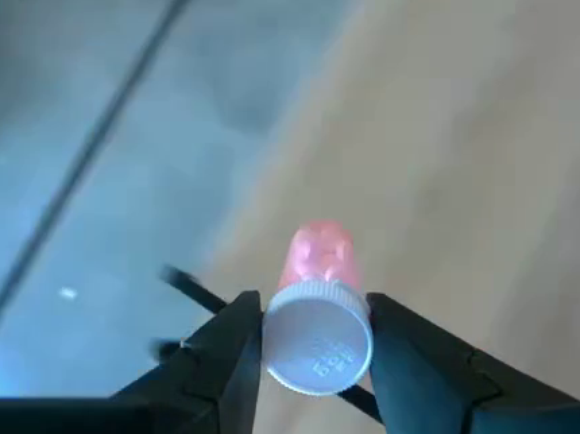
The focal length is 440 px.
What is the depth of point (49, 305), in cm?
160.5
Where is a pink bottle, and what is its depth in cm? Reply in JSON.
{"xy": [319, 337], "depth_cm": 9.4}
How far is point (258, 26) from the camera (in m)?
1.61
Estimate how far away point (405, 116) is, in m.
0.31
